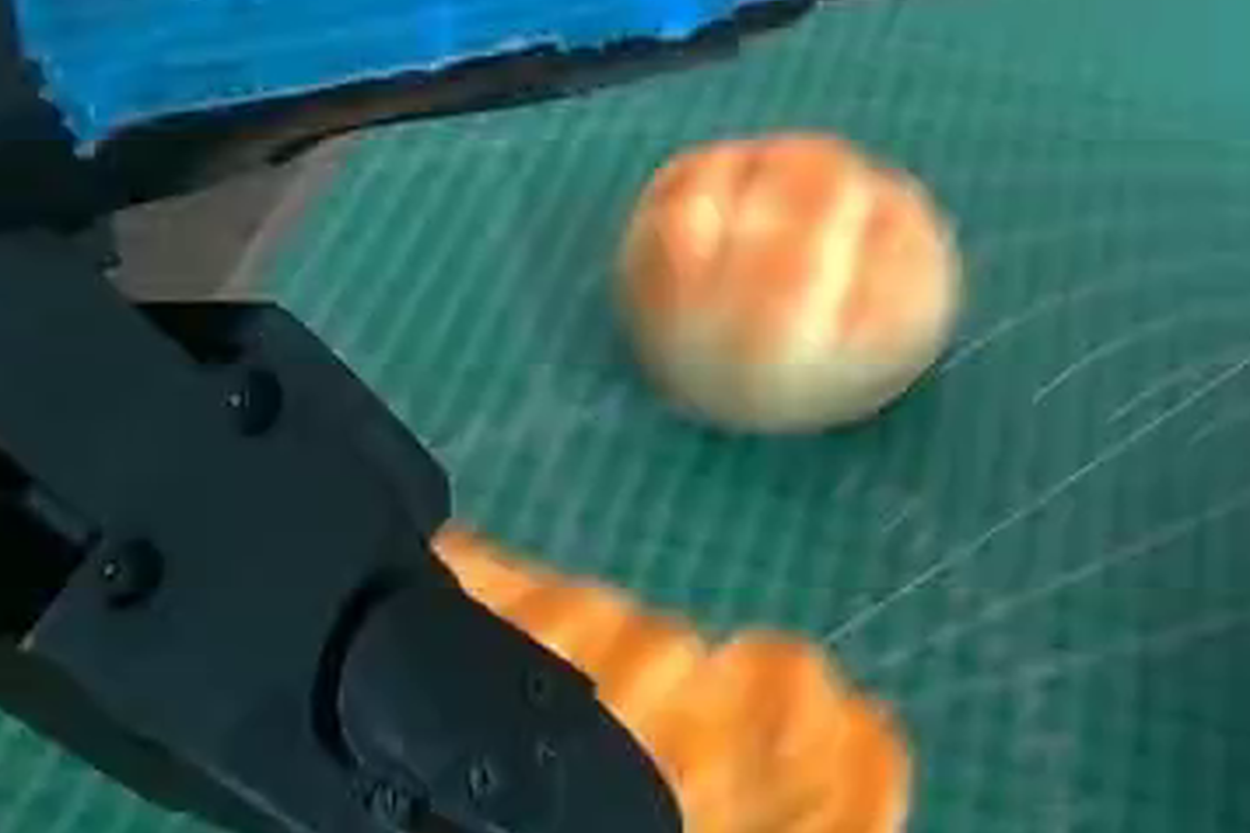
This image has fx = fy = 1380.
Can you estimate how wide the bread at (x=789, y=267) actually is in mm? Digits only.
77

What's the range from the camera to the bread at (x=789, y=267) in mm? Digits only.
297

